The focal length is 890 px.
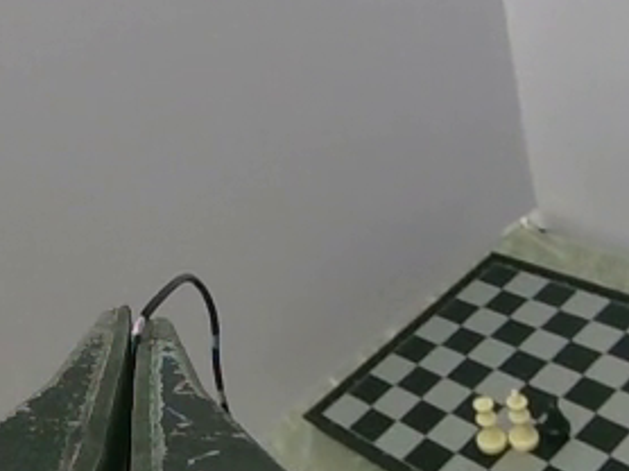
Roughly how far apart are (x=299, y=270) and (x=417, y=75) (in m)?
0.24

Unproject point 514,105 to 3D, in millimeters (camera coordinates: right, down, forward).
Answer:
(230, -152, 1081)

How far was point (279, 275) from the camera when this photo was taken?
2.992 ft

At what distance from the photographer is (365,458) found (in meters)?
0.89

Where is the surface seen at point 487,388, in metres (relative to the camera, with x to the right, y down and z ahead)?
(0.166, 0.149, 0.904)

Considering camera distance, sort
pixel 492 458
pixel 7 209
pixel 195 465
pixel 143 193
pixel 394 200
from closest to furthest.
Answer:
1. pixel 195 465
2. pixel 7 209
3. pixel 143 193
4. pixel 492 458
5. pixel 394 200

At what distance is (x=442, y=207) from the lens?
104.7 cm

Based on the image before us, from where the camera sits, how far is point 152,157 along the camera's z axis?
77.6 centimetres

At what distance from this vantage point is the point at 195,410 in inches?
3.94

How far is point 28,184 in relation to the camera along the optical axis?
703 mm

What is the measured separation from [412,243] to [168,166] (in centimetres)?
34.8

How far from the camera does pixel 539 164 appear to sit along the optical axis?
1.12 metres

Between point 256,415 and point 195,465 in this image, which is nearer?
point 195,465

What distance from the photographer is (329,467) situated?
891 millimetres

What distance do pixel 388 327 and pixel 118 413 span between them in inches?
37.46

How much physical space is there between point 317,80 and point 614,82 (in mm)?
321

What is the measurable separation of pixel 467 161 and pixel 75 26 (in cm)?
51.9

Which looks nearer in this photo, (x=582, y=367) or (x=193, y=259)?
(x=193, y=259)

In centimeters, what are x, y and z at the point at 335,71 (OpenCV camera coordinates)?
(1.9, -16.2, 88.7)

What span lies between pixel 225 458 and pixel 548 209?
110.8cm

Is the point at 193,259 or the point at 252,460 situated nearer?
the point at 252,460

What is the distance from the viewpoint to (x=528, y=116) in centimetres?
109.1

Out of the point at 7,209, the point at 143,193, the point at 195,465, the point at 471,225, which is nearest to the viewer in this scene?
the point at 195,465
